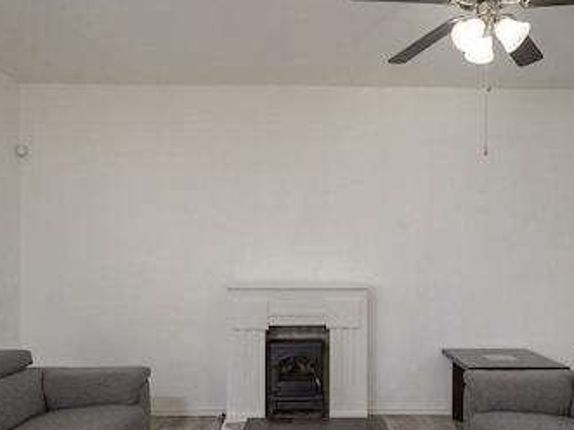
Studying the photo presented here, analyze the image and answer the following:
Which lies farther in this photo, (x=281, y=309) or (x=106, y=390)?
(x=281, y=309)

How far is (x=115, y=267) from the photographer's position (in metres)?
4.11

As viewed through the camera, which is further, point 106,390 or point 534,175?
point 534,175

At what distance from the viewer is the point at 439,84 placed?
3.99m

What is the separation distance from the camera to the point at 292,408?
3423mm

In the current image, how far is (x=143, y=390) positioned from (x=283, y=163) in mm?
2183

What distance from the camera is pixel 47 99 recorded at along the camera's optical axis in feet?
14.1

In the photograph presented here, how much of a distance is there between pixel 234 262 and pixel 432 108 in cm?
223

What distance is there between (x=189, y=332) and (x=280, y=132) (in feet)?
6.36

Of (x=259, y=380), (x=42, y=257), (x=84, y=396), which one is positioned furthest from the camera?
(x=42, y=257)

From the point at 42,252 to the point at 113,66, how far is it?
5.63ft

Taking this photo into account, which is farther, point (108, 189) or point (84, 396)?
point (108, 189)

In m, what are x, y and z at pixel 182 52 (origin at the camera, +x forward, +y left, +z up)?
(3.54, 0.73, 1.15)

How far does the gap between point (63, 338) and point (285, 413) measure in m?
2.10

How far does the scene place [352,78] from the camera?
3928 millimetres

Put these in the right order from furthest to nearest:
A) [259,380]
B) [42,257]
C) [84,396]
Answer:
[42,257], [259,380], [84,396]

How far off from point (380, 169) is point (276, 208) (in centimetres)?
99

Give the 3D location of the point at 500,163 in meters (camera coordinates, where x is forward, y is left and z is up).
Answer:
(4.02, -1.93, 0.45)

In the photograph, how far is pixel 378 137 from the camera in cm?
409

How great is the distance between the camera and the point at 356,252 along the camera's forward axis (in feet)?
13.1

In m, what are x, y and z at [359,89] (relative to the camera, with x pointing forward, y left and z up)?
(4.12, -0.66, 1.08)

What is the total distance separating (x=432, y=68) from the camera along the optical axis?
3684mm

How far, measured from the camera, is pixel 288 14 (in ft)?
9.68
